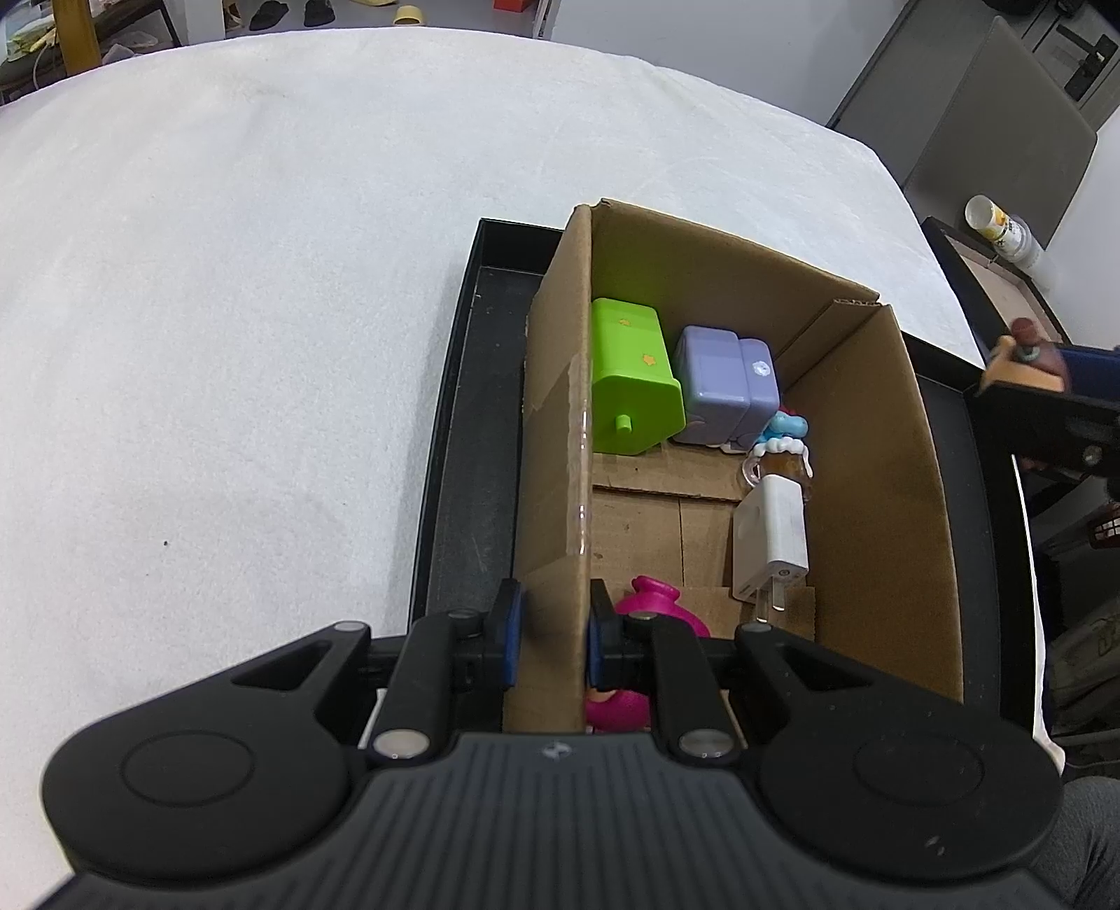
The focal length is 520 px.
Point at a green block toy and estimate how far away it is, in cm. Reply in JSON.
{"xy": [635, 393], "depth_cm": 20.4}
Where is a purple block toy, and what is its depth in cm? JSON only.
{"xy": [709, 371], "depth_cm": 22.5}
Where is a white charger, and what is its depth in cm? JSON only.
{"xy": [768, 544], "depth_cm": 20.5}
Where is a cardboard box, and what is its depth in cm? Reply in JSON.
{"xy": [616, 519], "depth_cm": 23.4}
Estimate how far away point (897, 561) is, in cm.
18.3
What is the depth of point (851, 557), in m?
0.214
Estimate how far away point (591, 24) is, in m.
1.078
